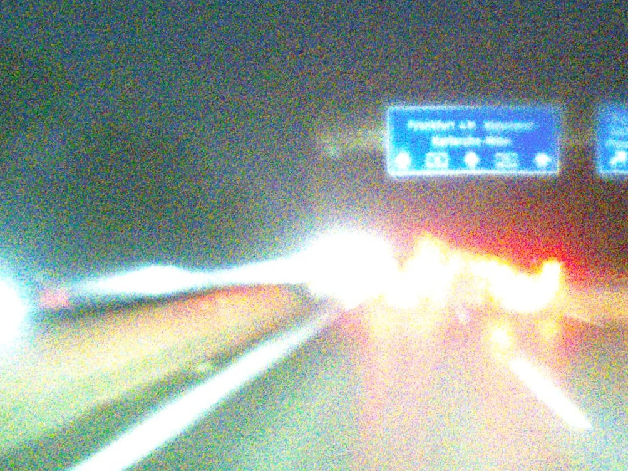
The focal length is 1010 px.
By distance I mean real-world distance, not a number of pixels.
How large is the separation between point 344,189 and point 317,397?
42.8 m

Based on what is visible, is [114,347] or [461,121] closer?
[114,347]

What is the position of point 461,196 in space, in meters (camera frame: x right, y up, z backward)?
(7.87, 1.99, -53.57)

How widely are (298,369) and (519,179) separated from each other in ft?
134

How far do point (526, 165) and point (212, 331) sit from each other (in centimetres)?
3846

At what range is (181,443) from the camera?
874 centimetres

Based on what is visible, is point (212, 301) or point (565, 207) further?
point (565, 207)

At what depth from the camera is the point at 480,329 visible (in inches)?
2105

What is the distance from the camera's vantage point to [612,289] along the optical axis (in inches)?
2087

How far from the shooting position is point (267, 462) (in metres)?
7.71

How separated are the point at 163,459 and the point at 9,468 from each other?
44.6 inches

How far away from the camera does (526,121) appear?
53254mm

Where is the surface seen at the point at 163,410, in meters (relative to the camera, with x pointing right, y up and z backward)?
(-1.49, -1.67, -10.30)

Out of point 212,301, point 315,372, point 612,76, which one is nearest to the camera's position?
point 315,372

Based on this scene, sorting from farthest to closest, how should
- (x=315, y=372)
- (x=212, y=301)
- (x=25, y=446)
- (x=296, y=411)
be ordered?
1. (x=212, y=301)
2. (x=315, y=372)
3. (x=296, y=411)
4. (x=25, y=446)

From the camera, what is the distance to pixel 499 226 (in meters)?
53.4

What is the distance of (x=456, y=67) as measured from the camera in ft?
174

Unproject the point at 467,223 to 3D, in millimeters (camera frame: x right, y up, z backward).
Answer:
(8221, 644, -53724)

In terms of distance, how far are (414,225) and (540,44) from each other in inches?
445

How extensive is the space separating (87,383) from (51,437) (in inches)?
63.3

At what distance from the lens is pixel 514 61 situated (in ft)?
173

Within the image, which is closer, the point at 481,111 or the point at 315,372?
the point at 315,372

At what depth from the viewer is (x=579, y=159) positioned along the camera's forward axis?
2092 inches
